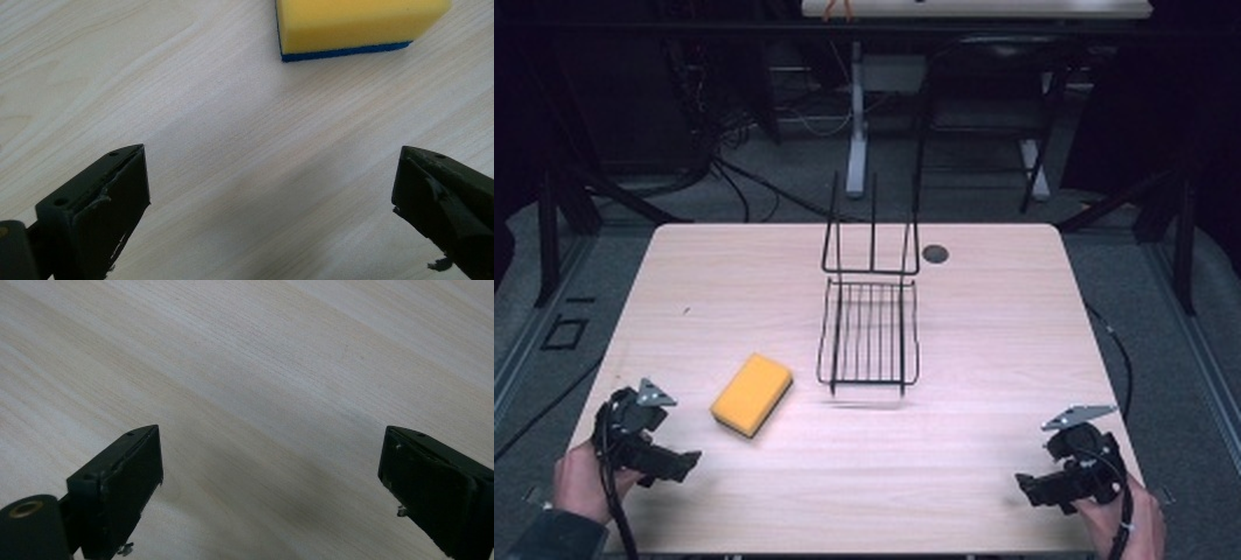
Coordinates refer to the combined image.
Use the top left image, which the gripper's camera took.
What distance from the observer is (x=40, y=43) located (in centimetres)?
15.8

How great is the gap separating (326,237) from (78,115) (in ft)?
0.510

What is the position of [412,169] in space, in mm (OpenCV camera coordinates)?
(52, 9, 79)

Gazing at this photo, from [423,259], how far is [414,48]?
4.31 inches

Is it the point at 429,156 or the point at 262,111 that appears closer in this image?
the point at 429,156

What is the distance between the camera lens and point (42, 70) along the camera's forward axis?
15.6cm

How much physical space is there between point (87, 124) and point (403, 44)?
0.181 meters

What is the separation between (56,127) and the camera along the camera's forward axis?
0.490 feet

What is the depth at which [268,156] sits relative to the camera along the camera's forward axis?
13.6 centimetres

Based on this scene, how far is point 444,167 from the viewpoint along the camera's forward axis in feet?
0.233

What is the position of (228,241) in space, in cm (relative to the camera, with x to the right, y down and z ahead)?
(-1.0, 5.3, 13.2)

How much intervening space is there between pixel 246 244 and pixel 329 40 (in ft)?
0.360

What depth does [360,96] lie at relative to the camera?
0.446 feet

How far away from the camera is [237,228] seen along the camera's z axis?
0.132m

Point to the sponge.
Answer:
[355,27]

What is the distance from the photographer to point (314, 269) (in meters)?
0.126

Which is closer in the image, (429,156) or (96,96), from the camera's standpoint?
(429,156)
